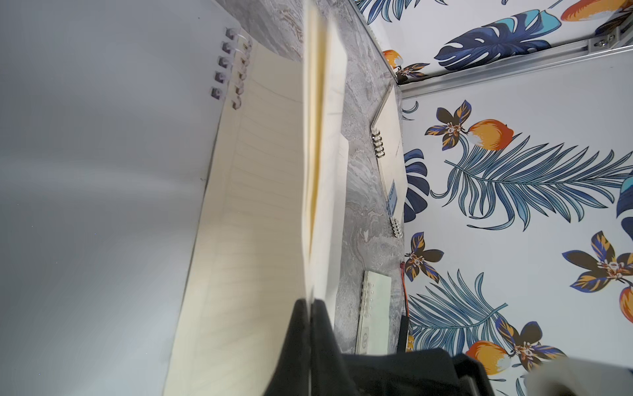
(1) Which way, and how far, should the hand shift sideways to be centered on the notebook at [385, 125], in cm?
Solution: 14.3 cm right.
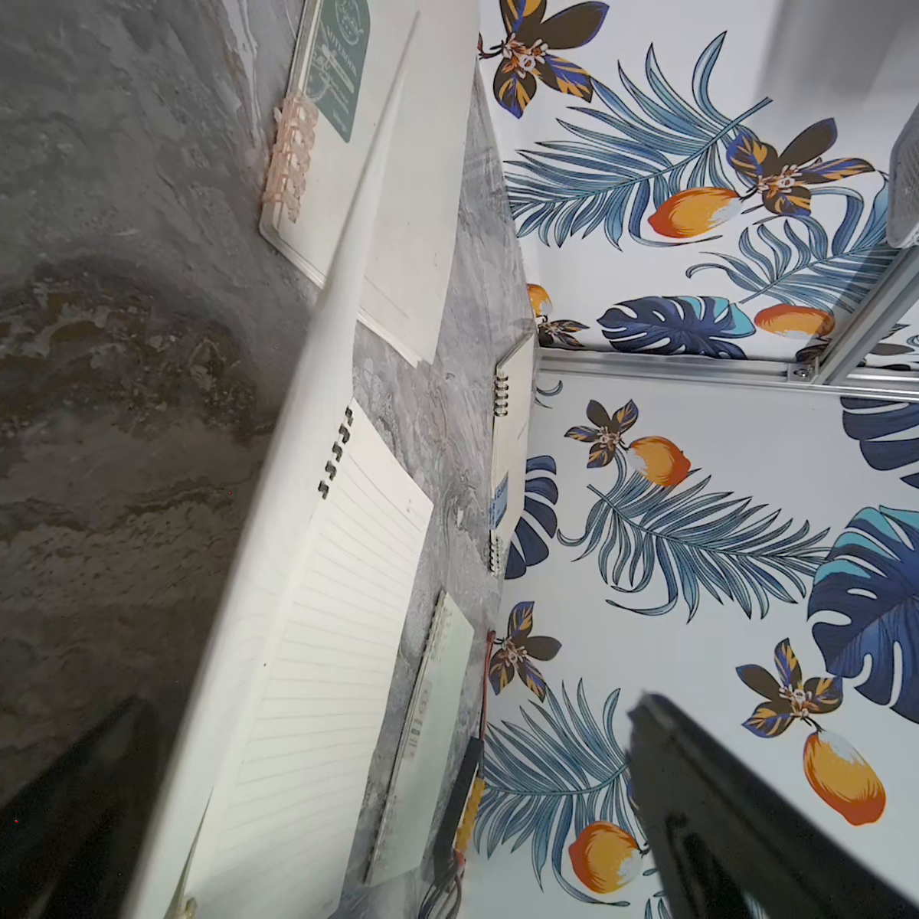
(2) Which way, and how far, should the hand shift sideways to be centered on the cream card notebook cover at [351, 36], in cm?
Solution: 2.3 cm left.
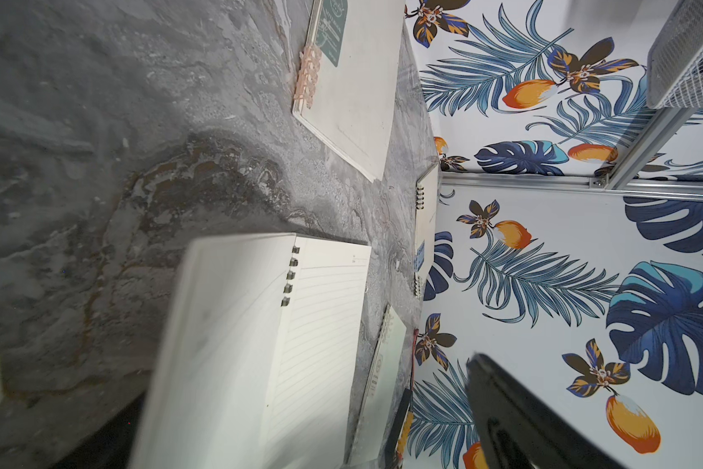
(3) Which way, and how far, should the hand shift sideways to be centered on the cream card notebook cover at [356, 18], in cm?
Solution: 2.0 cm right.
